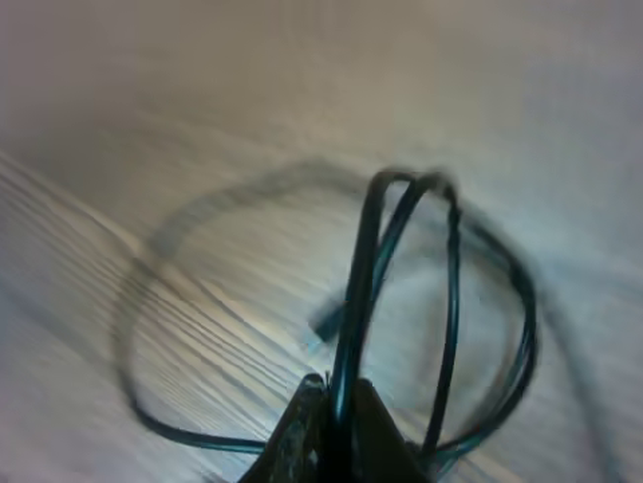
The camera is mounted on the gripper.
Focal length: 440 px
<question>Need depth of the spot at pixel <66, 89> from the camera. Measure in millimeters. Format: JSON</question>
<answer>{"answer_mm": 324}</answer>
<question>Quick check: how far is the spot at pixel <540, 388> from the spot at pixel <34, 228> (millimeters)? Format: JSON</question>
<answer>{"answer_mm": 332}</answer>
<question>i need the depth for the spot at pixel <40, 75>
Measure in millimeters. Format: JSON</question>
<answer>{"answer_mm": 332}</answer>
<question>Calculate the distance from the spot at pixel <137, 57> to the spot at pixel <172, 305>. Measure in millimeters. Format: JSON</question>
<answer>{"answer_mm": 179}</answer>
<question>Please determine whether the spot at pixel <83, 400> is closer to the camera than the spot at pixel <540, 388>. Format: JSON</question>
<answer>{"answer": false}</answer>
<question>Check which of the spot at pixel <137, 57> and the spot at pixel <172, 305> is farther from the camera. Format: JSON</question>
<answer>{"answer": "spot at pixel <137, 57>"}</answer>
<question>what depth is the spot at pixel <34, 228> at
Measure in millimeters. Format: JSON</question>
<answer>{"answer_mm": 307}</answer>
